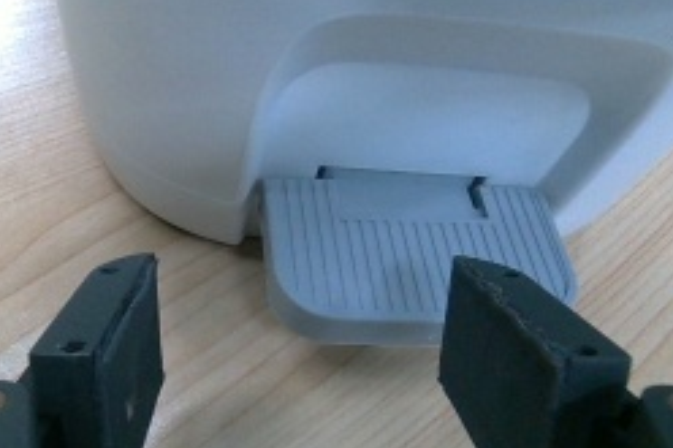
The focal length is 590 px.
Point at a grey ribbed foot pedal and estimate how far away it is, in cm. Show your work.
Pixel: (367, 232)
Edges: (267, 256), (565, 256)
Apparent size = 565 - 267 = 298 px
Real size: about 6.7 cm
Distance from the camera = focal length * real size / apparent size = 590 * 6.7 / 298 = 13.3 cm
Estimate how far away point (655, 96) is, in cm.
11.0
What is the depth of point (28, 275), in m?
0.147
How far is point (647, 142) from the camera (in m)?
0.127
